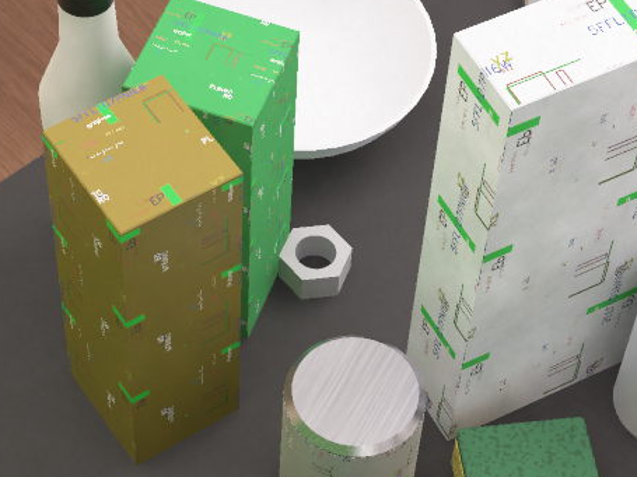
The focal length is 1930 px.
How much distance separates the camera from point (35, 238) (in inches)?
46.34

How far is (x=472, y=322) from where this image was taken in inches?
39.59

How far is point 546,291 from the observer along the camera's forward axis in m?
1.021

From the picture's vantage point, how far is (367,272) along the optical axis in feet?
3.848

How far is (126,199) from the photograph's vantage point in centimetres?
91.9

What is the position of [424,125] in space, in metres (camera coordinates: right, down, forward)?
(0.069, -0.073, 1.243)

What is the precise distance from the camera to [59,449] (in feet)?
3.579

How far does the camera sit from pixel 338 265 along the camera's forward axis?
1150mm

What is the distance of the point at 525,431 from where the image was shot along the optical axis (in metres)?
1.071

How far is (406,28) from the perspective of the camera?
1.243 meters

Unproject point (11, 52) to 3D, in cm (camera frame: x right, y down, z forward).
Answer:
(-38.8, -23.6, 244.9)

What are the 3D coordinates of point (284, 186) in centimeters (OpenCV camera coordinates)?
(-1.9, -3.0, 110.8)
